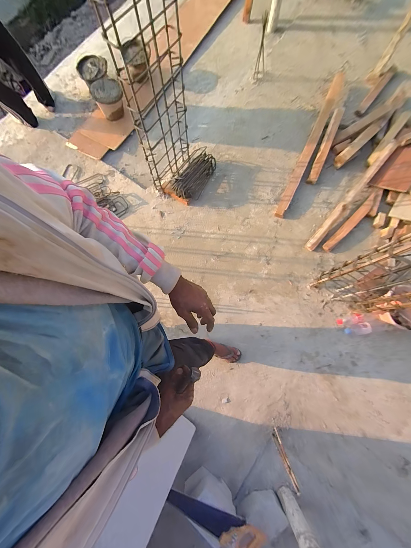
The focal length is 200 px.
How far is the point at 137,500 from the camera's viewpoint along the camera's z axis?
28.24 inches

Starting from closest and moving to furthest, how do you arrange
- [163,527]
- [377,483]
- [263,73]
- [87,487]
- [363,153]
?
[87,487]
[163,527]
[377,483]
[363,153]
[263,73]

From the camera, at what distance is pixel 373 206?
5.027ft

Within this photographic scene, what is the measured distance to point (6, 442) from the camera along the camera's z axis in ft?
0.382

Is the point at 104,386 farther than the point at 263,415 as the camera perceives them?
No

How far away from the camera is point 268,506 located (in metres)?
0.998

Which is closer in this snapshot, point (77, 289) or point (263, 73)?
point (77, 289)

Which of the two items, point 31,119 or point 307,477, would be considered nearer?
point 307,477

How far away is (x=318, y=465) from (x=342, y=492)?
0.196 metres

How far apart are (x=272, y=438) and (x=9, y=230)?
58.16 inches

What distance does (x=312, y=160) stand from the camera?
5.368 feet

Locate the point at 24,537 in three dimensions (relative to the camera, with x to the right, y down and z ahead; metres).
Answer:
(-0.135, 0.197, 0.131)

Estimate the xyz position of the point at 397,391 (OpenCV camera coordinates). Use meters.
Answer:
(1.203, 0.748, 1.249)

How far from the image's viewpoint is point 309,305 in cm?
136.8

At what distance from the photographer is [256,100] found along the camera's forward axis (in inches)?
77.78

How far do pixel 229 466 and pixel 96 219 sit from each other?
144.4 centimetres

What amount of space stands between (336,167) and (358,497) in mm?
2189

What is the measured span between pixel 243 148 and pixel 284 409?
1.937 meters

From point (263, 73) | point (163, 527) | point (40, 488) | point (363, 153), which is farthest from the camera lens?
point (263, 73)

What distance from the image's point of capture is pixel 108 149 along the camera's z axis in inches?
67.23

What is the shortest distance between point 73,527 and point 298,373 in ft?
4.504

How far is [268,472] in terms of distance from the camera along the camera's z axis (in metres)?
1.098

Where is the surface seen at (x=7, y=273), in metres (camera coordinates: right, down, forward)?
(-0.143, 0.001, 0.142)
